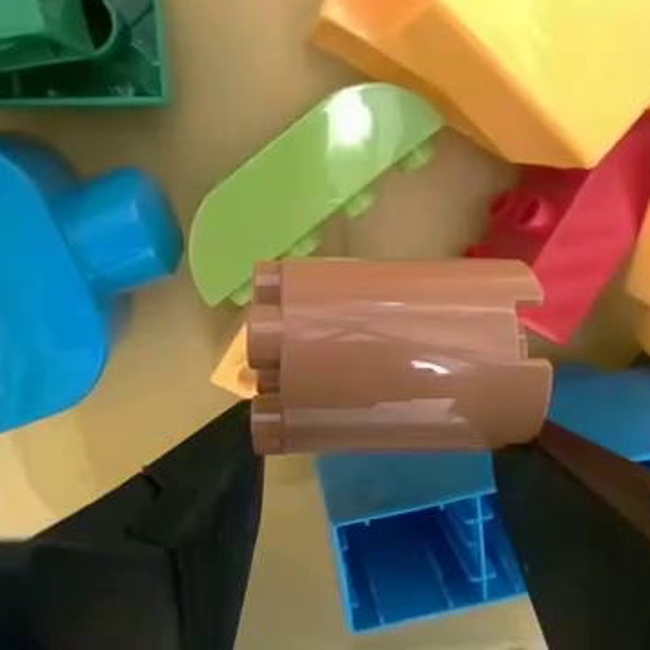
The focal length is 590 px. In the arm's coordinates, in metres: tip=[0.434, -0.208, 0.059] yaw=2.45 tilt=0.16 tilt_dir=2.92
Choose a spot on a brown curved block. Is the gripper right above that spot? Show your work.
Brown curved block: at (397, 352)
Spot straight below the gripper: (330, 329)
Error right in the image ≈ -0.003 m
Error up in the image ≈ 0.021 m (as if seen from straight overhead; perspective puts the point's pixel below the landing spot)
Image right, in the arm's axes = (cos(yaw), sin(yaw)) = (cos(2.45), sin(2.45)) = (-0.770, 0.638)
Image up, in the arm's axes = (-sin(yaw), cos(yaw)) = (-0.638, -0.770)
Move = error right × image right + error up × image up = -0.003 × (-0.770, 0.638) + 0.021 × (-0.638, -0.770) = (-0.011, -0.018) m
Goal = tip + move = (0.434, -0.208) + (-0.011, -0.018) = (0.423, -0.226) m
Length of the move = √((-0.011)² + (-0.018)²) = 0.021 m
Lined up (within 0.02 m)? 0.021 ≥ 0.02, so no
